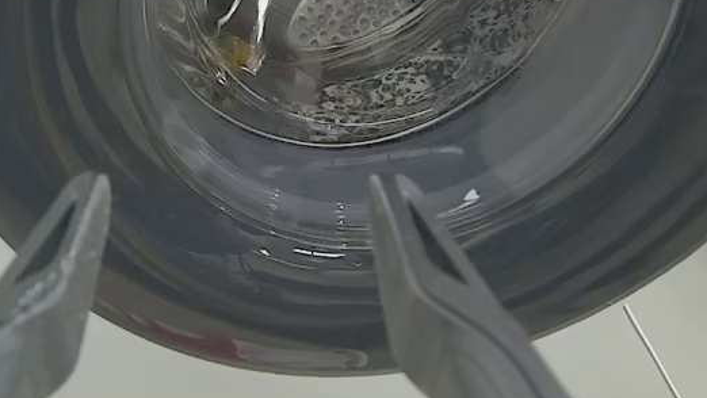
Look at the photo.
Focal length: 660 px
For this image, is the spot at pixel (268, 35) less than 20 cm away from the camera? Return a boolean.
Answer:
False
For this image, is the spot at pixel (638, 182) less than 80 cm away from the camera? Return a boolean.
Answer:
True
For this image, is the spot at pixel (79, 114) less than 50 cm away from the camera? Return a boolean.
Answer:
True
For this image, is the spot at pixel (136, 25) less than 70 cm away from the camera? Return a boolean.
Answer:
True
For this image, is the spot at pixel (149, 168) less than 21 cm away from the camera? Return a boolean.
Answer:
False
